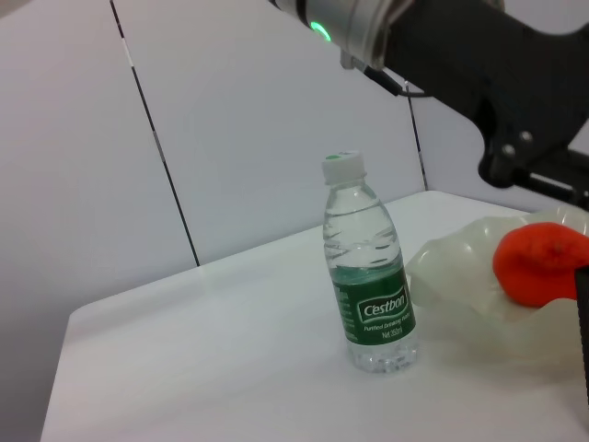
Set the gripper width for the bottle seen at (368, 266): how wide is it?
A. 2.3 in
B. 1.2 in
A
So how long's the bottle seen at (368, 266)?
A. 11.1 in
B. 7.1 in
B
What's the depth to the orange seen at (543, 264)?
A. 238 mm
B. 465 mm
B
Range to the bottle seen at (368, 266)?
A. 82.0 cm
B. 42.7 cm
B
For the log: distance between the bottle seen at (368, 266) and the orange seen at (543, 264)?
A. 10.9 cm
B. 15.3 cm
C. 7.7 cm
B
